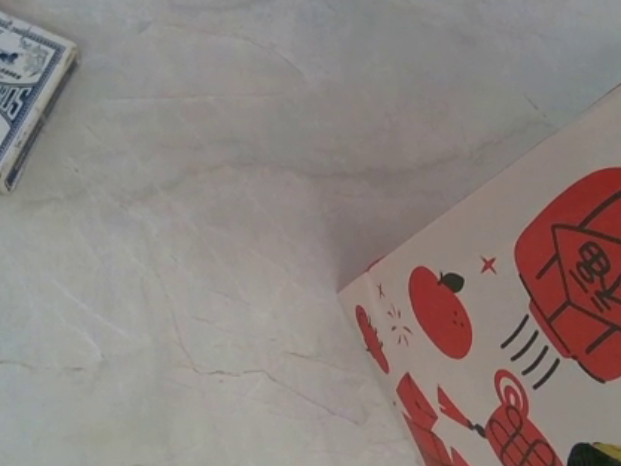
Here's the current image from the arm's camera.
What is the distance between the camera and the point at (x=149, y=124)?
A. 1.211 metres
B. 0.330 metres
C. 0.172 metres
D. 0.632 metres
B
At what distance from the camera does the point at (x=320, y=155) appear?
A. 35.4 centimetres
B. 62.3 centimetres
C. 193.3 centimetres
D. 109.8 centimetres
A
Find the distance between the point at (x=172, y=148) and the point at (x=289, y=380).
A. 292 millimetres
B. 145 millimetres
B
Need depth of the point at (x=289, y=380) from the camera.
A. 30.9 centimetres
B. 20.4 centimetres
A
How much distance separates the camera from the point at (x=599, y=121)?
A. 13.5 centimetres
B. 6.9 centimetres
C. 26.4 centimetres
A
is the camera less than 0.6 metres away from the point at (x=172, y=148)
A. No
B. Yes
B
